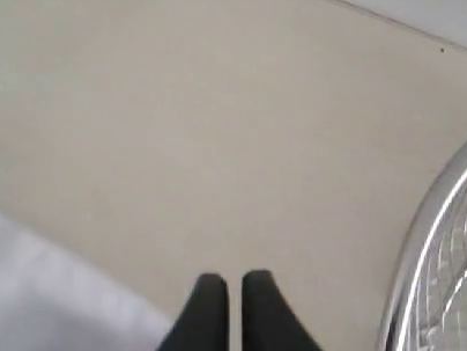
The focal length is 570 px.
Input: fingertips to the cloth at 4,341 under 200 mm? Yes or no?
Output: yes
